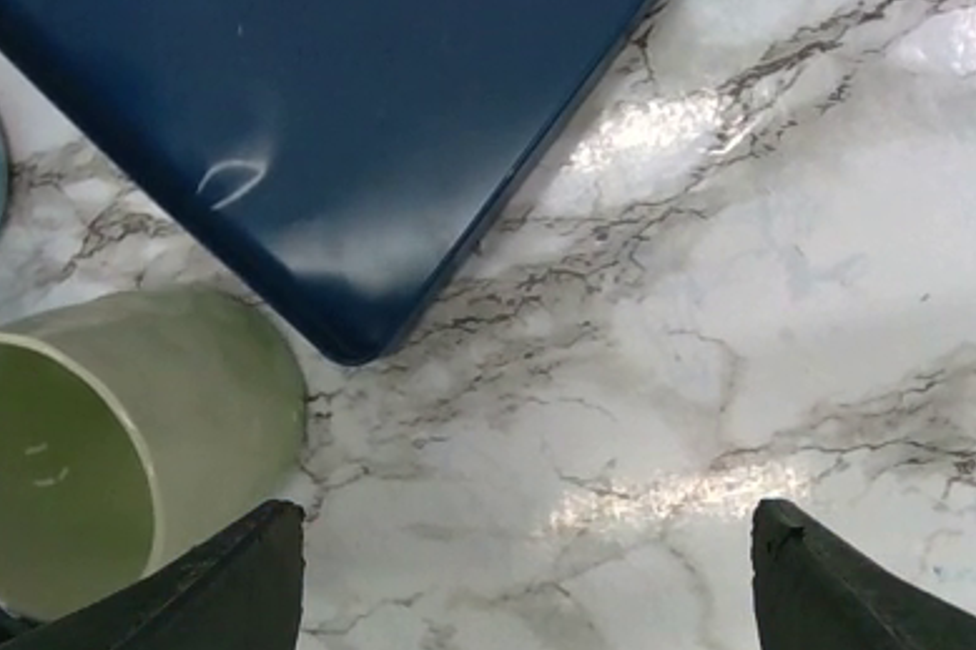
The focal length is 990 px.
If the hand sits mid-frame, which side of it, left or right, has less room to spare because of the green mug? left
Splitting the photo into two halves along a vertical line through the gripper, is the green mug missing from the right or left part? right
